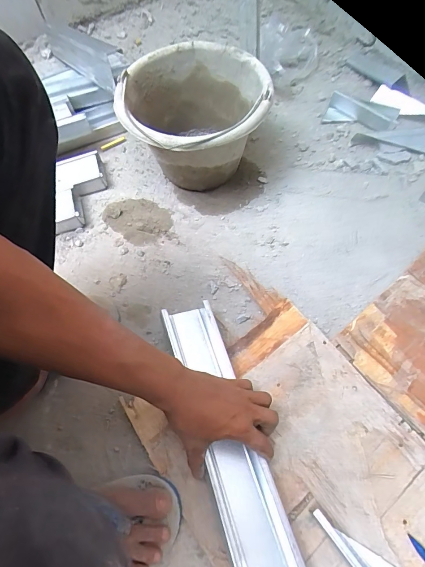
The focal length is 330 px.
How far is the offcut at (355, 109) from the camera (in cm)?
70.5
